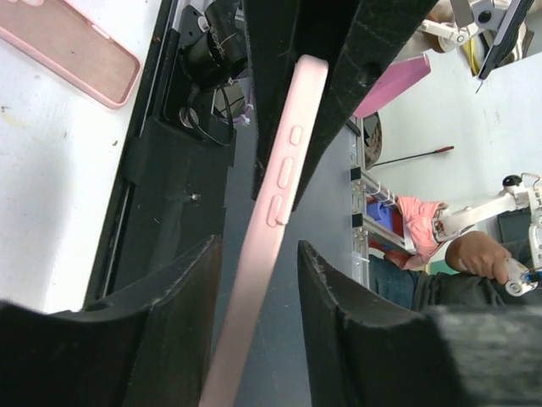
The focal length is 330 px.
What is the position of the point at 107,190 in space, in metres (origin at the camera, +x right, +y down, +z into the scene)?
(-0.167, -0.018, 0.343)

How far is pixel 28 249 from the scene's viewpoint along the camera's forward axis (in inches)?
11.05

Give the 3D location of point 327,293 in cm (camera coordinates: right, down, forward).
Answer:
(1.5, 2.2, 8.6)

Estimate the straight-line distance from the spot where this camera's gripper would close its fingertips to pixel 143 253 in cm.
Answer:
25.0

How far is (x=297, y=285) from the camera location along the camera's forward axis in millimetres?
558

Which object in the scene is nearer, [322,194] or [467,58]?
[322,194]

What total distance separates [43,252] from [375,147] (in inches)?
47.26

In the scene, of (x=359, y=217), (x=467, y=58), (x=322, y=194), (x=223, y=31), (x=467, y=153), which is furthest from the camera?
(x=467, y=58)

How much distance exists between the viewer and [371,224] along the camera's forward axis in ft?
2.587

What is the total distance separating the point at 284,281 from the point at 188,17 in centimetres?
41.6

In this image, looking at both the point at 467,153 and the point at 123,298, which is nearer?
the point at 123,298

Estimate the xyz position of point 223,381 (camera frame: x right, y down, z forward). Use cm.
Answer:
(-1.5, 5.8, 11.0)

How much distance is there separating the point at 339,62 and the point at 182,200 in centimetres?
32.3

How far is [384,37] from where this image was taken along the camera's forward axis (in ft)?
0.354

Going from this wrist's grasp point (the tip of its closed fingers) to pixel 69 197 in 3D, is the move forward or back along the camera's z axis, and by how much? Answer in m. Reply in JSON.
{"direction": "forward", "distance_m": 0.163}

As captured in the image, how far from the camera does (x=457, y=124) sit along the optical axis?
79.82 inches

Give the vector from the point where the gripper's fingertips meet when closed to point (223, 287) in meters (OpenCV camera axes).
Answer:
(-0.055, 0.087, 0.285)

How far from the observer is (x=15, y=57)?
29.9cm

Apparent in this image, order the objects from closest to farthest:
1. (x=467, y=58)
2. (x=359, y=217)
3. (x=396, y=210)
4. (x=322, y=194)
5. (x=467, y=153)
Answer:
(x=322, y=194)
(x=359, y=217)
(x=396, y=210)
(x=467, y=153)
(x=467, y=58)

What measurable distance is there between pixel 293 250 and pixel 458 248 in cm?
68.1

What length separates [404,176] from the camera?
2.139 metres

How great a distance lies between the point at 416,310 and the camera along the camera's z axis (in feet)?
3.471

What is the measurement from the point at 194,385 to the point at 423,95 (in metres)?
2.487

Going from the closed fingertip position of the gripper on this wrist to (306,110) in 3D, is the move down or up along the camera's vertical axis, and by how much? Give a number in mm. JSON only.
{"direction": "up", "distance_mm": 52}

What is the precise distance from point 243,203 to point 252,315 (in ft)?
1.264

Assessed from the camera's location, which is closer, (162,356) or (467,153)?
(162,356)

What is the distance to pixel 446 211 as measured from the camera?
0.902 meters
